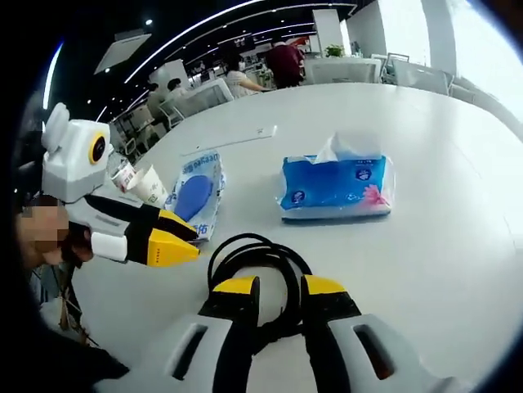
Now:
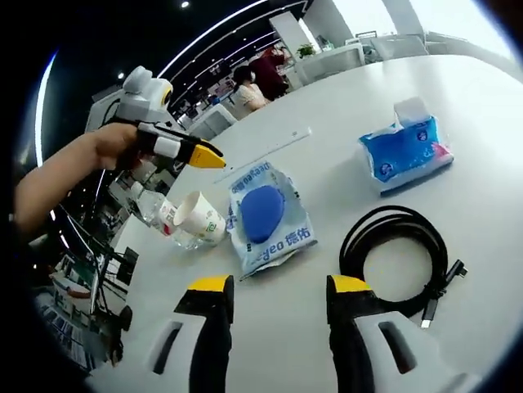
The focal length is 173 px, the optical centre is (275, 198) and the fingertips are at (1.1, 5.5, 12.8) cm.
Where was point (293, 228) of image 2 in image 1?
[201, 221]
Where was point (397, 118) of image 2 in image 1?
[330, 146]
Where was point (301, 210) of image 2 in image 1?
[213, 208]
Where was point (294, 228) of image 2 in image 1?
[201, 221]
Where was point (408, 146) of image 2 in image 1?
[338, 180]
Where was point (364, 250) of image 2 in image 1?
[235, 268]
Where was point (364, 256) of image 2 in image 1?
[233, 273]
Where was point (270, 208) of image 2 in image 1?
[196, 197]
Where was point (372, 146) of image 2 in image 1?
[289, 170]
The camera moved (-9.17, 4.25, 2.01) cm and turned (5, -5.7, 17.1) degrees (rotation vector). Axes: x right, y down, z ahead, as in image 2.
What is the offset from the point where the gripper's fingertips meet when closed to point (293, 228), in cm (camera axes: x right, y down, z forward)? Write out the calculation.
Match in image 1: (201, 221)
Lens distortion: too large to triangulate
Depth by eye ≈ 22.4 cm
Right of the camera = (x - centre x) * depth / focal length = (293 - 275) * 22.4 / 173 = 2.3 cm
Down from the camera = (y - centre y) * depth / focal length = (228 - 198) * 22.4 / 173 = 3.9 cm
From the fingertips = (right, down, depth) - fingertips = (2.3, 3.9, 22.4) - (1.1, 5.5, 12.8) = (1.2, -1.6, 9.6) cm
Would closing now pinch that exact spot? no
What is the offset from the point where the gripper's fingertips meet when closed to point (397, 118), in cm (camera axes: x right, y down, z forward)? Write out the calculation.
Match in image 1: (330, 146)
Lens distortion: too large to triangulate
Depth by eye ≈ 16.5 cm
Right of the camera ≈ 15.9 cm
Down from the camera ≈ -10.4 cm
From the fingertips = (right, down, depth) - fingertips = (15.9, -10.4, 16.5) - (1.1, 5.5, 12.8) = (14.8, -15.9, 3.7) cm
Would closing now pinch that exact spot? no
